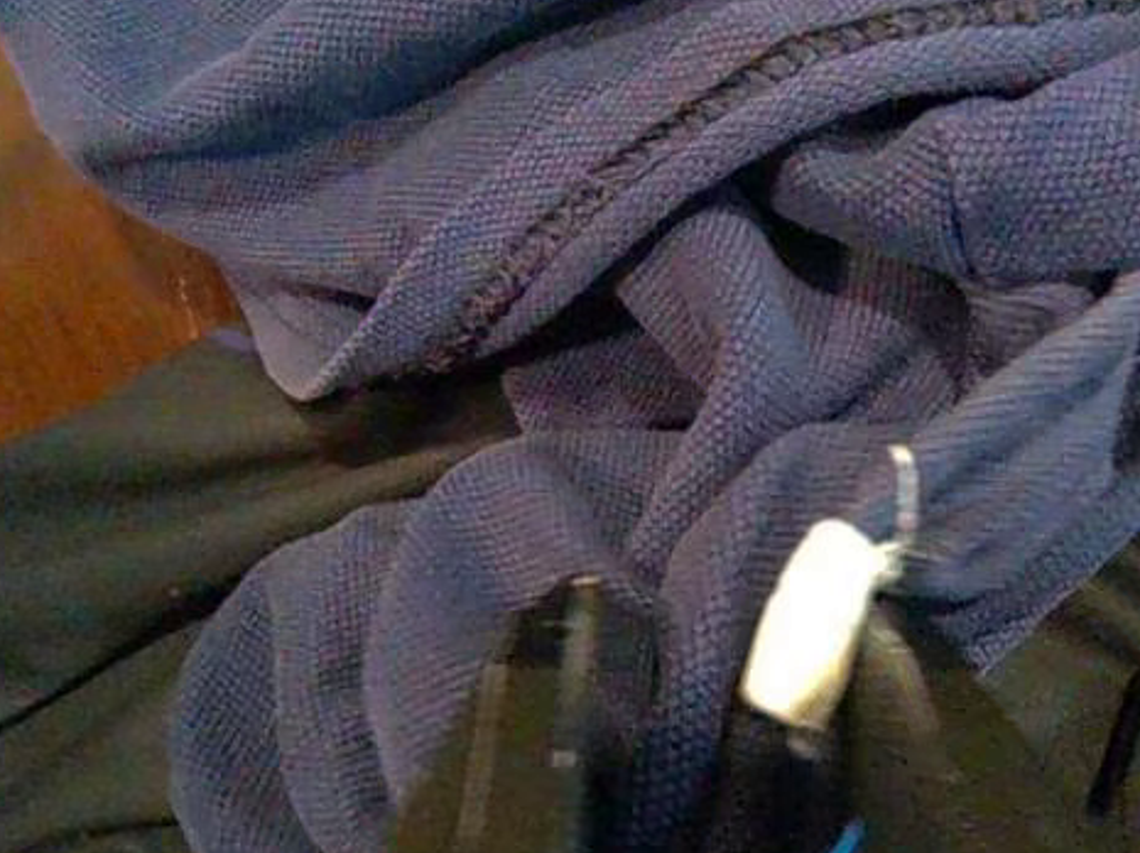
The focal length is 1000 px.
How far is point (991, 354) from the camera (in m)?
0.101
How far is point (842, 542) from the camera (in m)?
0.088
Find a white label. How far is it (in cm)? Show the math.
Location: (810, 621)
Opposite edges: (781, 719), (847, 524)
Apparent span = √((847 − 781)² + (719 − 524)²) = 206 px
Physical span ≈ 1.8 cm
Depth = focal length × physical span ÷ apparent span = 1000 × 1.8 ÷ 206 = 8.7 cm
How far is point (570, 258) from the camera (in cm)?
11.0
